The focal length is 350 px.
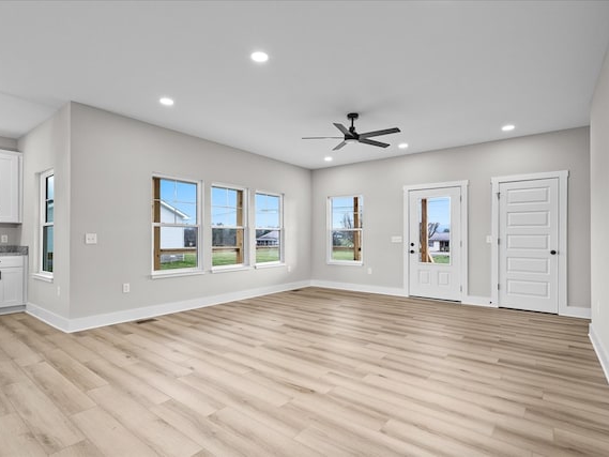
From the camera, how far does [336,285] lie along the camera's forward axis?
795 centimetres

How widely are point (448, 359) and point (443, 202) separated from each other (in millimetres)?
3803

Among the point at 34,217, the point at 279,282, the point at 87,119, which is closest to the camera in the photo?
the point at 87,119

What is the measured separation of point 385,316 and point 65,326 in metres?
4.25

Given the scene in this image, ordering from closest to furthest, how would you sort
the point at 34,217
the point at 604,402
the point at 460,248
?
the point at 604,402, the point at 34,217, the point at 460,248

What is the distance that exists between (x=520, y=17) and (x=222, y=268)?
5.28 meters

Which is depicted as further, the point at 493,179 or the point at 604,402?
the point at 493,179

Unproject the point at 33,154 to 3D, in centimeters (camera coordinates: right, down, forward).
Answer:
(-410, -112, 528)

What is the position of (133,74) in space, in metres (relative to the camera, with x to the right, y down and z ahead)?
(-1.77, -1.60, 3.61)

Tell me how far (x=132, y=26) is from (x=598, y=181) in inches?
178

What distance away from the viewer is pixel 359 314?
17.6 feet

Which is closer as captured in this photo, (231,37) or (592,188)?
(231,37)

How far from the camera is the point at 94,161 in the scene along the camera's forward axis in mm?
4537

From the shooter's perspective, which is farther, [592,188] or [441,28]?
[592,188]

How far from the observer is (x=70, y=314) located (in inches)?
168

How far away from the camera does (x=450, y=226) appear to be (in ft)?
21.3

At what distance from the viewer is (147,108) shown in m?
4.56

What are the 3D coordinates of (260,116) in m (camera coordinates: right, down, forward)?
(-0.61, -1.55, 4.83)

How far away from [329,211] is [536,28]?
564 cm

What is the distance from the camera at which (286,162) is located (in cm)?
764

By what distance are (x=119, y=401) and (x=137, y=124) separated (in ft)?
12.7

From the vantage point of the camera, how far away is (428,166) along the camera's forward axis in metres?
6.73

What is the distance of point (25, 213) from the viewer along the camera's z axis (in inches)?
218
